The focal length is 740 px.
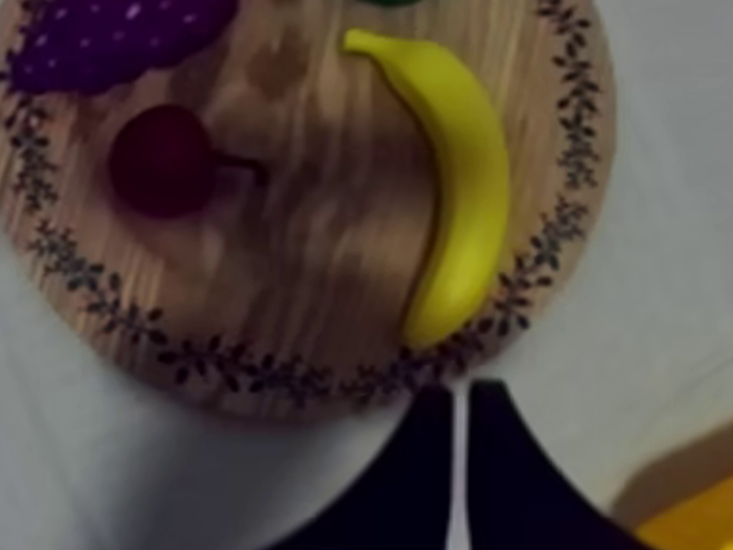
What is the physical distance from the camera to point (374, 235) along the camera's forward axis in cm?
33.5

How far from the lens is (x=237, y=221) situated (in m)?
0.326

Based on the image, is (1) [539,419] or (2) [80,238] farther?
(1) [539,419]

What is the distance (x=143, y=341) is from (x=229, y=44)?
0.139 meters

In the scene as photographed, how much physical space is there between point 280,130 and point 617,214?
17.3 cm

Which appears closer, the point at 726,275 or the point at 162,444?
the point at 162,444

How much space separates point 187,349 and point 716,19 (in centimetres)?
33.8

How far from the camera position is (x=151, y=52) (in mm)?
290

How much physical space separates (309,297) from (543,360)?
0.386 feet

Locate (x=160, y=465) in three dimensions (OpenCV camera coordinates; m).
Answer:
(-0.094, 0.085, 0.318)

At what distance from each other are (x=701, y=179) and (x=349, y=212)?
194 mm

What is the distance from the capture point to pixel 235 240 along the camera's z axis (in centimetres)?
32.5

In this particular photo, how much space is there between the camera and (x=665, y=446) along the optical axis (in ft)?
1.193

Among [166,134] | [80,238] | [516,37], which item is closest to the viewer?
[166,134]

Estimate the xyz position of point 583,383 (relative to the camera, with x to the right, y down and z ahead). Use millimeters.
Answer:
(107, 55, 355)

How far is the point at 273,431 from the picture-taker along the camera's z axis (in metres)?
0.327

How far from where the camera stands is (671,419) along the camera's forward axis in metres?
0.364

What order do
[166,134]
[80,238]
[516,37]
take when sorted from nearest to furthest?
[166,134]
[80,238]
[516,37]

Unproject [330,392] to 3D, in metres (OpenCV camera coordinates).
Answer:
(-0.016, 0.051, 0.322)

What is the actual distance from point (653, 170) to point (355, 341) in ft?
0.594

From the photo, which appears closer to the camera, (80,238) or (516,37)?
(80,238)

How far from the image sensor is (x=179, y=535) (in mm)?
318

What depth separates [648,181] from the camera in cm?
36.5
